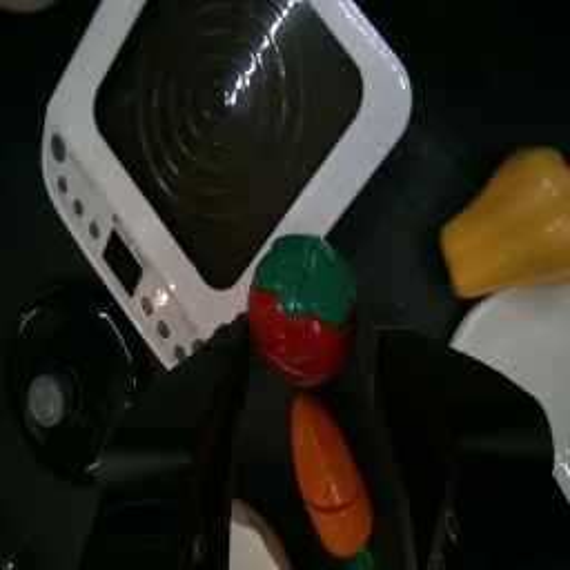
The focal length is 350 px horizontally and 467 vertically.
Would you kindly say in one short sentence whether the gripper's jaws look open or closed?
The gripper's jaws are open, with a gap between them.
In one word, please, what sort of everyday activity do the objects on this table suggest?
Cooking
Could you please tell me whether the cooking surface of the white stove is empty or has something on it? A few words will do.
Empty, nothing on it
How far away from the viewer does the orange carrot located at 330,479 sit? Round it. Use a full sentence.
The z-distance from the camera to the orange carrot located at 330,479 is 19 centimeters.
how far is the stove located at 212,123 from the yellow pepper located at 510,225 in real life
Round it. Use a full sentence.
The segment joining the yellow pepper located at 510,225 and the stove located at 212,123 has a length of 15 centimeters.
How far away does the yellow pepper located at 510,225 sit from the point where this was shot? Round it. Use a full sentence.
In camera coordinates, the yellow pepper located at 510,225 has a depth of 16 centimeters.
